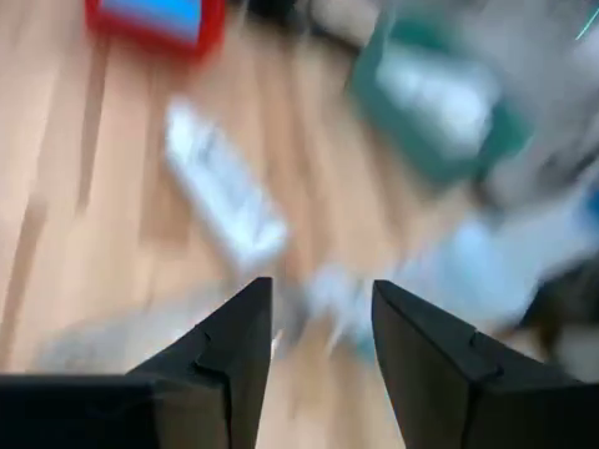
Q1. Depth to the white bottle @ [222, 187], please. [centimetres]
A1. The estimated depth of the white bottle @ [222, 187] from the camera is 38.8 centimetres.

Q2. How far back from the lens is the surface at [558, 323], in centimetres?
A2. The surface at [558, 323] has a depth from the camera of 47.6 centimetres.

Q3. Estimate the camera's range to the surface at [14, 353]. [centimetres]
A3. The surface at [14, 353] sits 26.6 centimetres from the camera.

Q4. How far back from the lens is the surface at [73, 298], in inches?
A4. The distance from the camera to the surface at [73, 298] is 11.9 inches.

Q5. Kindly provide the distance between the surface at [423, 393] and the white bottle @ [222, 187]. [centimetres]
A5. The surface at [423, 393] and the white bottle @ [222, 187] are 33.4 centimetres apart.

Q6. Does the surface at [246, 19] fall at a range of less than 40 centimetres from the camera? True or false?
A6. false

